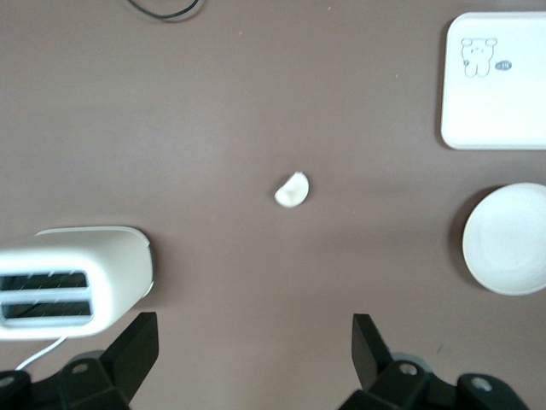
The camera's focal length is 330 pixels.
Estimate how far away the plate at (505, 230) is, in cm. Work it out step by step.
True span ~ 19.3 cm
Opposite edges: (504, 187), (504, 294)
Apparent span = 294 - 187 = 107 px
Distance from the camera = focal length * true span / apparent span = 330 * 19.3 / 107 = 59.5 cm
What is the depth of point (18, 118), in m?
0.579
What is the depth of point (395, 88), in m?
0.568
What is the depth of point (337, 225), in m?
0.600
